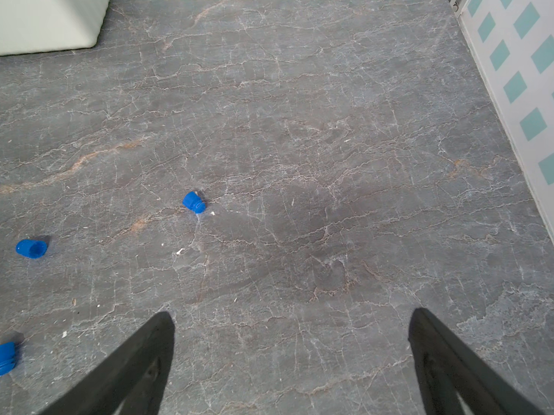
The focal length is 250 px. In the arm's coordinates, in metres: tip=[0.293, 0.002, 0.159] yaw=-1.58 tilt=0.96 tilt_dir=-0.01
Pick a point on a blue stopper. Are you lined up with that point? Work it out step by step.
Blue stopper: at (32, 248)
Spot straight below the gripper: (290, 333)
Error right in the picture: about -0.251 m
Error up in the picture: about 0.067 m
Picture right, in the arm's axes = (cos(yaw), sin(yaw)) = (cos(-1.58), sin(-1.58)) = (-0.009, -1.000)
Picture up, in the arm's axes = (-sin(yaw), cos(yaw)) = (1.000, -0.009)
Move = error right * picture right + error up * picture up = -0.251 * (-0.009, -1.000) + 0.067 * (1.000, -0.009) = (0.069, 0.250) m
New position = tip + move = (0.293, 0.002) + (0.069, 0.250) = (0.362, 0.252) m
Distance to move = sqrt(0.069^2 + 0.250^2) = 0.259 m
Lined up (within 0.02 m)? 0.259 >= 0.02, so no
